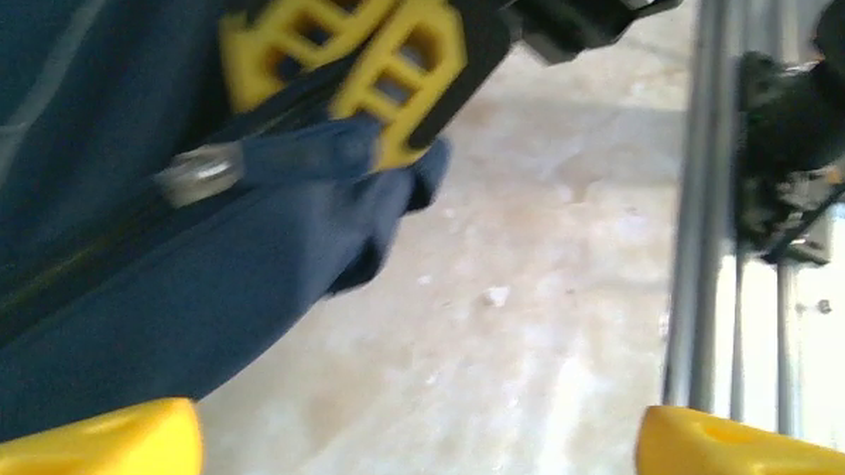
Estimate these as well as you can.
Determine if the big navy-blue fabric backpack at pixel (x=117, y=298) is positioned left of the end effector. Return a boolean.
true
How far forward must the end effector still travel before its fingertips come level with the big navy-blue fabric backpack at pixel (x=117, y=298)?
1.2 in
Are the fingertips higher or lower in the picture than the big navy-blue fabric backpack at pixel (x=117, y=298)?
lower
